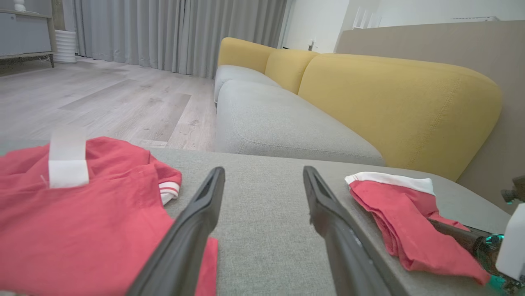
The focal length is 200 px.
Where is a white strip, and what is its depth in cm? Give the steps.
Position in the image: (421, 185)
Endpoints: (348, 176), (432, 186)
Apparent span = sqrt((432 - 348)^2 + (186 - 176)^2) = 85 px
Real span: about 13.1 cm
Depth = focal length * real span / apparent span = 200 * 13.1 / 85 = 30.8 cm
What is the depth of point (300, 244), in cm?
21.3
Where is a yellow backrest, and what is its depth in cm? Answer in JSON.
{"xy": [418, 106], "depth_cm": 66.2}
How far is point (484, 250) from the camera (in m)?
0.218
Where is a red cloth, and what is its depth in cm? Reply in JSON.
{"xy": [83, 232], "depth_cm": 13.1}
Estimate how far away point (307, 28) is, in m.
2.252
